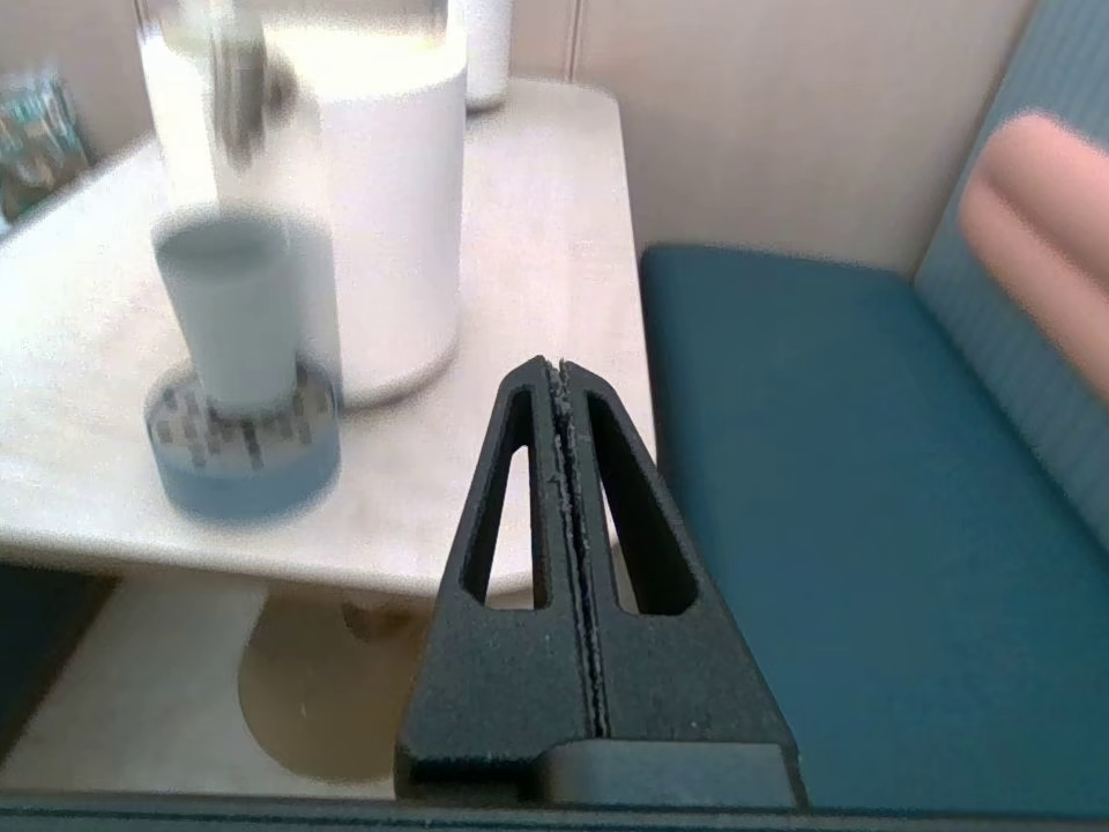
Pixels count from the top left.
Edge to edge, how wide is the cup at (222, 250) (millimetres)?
Roughly 69 millimetres
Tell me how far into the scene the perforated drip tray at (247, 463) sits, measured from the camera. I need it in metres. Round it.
Roughly 0.45 metres
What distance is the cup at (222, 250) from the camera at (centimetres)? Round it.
Roughly 45 centimetres
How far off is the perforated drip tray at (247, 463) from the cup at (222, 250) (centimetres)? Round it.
Roughly 13 centimetres
